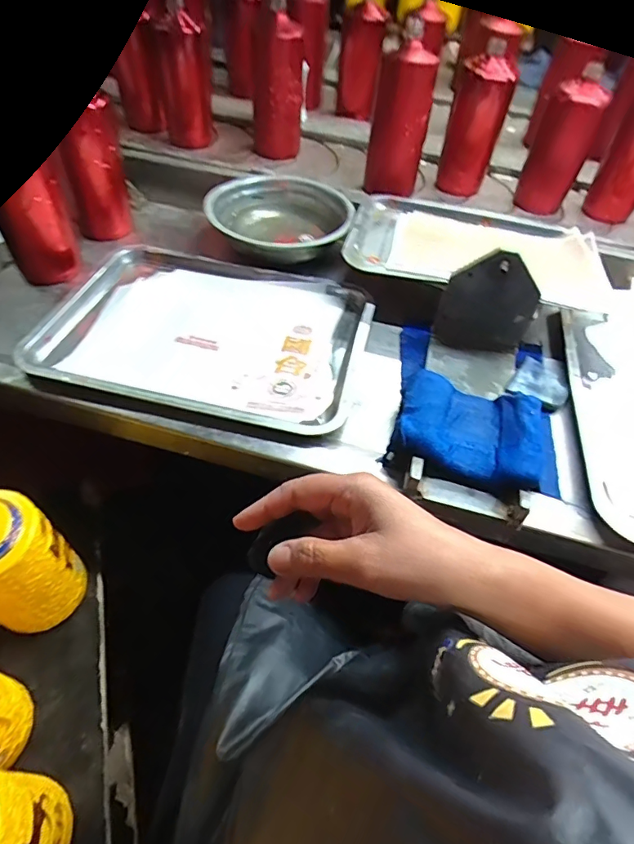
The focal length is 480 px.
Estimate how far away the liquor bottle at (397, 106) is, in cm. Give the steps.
Edges: (419, 14), (389, 195)
True size: about 27.5 cm
Apparent size = sqrt((419 - 389)^2 + (195 - 14)^2) = 183 px
Depth = focal length * true size / apparent size = 480 * 27.5 / 183 = 72.1 cm
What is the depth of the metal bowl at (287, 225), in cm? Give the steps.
Edges: (203, 212), (354, 212)
True size: about 21.3 cm
Apparent size = 354 - 203 = 151 px
Depth = focal length * true size / apparent size = 480 * 21.3 / 151 = 67.7 cm
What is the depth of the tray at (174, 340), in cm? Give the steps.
Edges: (17, 344), (345, 415)
True size: about 37.7 cm
Apparent size = sqrt((345 - 17)^2 + (415 - 344)^2) = 336 px
Depth = focal length * true size / apparent size = 480 * 37.7 / 336 = 53.9 cm
